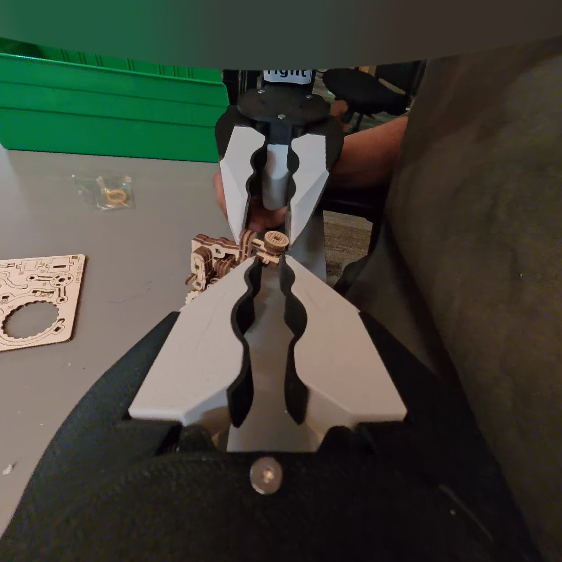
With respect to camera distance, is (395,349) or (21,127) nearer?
(395,349)

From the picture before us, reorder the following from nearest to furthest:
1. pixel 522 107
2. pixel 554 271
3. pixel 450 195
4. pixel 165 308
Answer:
pixel 554 271 → pixel 522 107 → pixel 450 195 → pixel 165 308

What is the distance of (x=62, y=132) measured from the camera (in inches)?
13.15

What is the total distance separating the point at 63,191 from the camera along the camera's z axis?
0.304 metres

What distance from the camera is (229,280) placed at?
4.38 inches

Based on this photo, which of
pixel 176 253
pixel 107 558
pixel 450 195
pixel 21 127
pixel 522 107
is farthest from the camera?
pixel 21 127

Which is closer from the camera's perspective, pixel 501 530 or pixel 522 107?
pixel 501 530

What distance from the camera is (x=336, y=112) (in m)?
2.203

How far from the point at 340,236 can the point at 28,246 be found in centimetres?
143.0

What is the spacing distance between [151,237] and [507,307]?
11.24 inches

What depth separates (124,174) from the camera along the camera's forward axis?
0.348 meters

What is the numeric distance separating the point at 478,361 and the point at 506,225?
69 millimetres

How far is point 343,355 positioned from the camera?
7.9 cm

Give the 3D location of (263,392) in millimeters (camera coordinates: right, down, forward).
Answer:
(-13, 79, 197)

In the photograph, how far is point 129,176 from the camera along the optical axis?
346mm

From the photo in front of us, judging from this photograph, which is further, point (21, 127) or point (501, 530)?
point (21, 127)

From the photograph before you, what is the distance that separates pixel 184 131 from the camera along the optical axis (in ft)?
1.190

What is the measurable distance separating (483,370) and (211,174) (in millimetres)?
365

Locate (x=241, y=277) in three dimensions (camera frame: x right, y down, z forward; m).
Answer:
(-0.016, -0.001, 0.112)

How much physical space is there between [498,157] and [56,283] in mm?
313

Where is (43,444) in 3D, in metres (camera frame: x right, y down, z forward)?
(-0.135, 0.092, 0.153)

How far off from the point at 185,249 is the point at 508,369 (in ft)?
0.851

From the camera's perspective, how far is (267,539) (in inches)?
1.66
